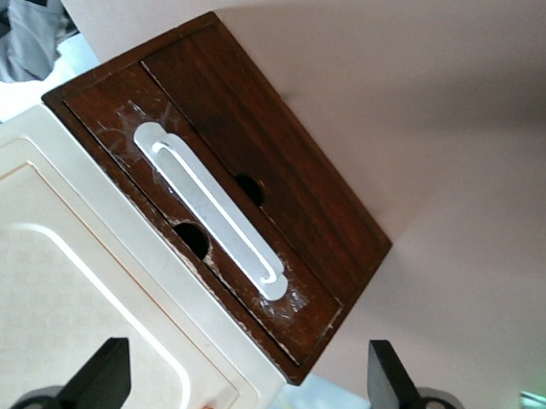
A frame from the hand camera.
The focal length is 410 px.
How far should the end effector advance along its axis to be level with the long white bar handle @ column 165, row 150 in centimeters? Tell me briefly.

About 21.1 cm.

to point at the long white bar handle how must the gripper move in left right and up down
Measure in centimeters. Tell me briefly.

You'd go 8.6 cm to the left and 5.9 cm up.

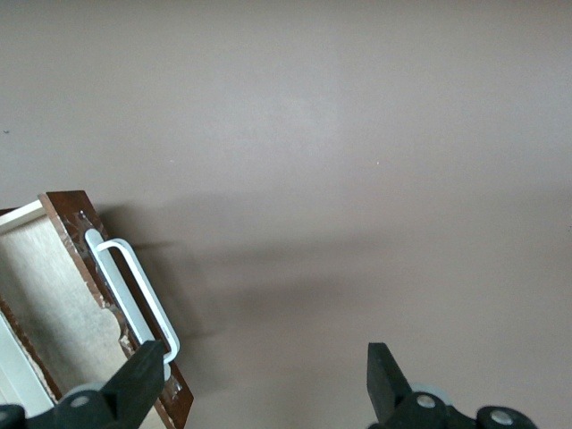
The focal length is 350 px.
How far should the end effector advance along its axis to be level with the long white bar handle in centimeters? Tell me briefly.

About 21.7 cm.

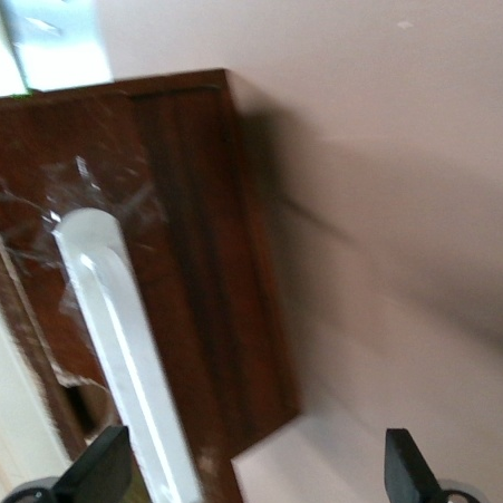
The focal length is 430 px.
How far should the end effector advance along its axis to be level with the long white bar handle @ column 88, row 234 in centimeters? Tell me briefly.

About 10.1 cm.

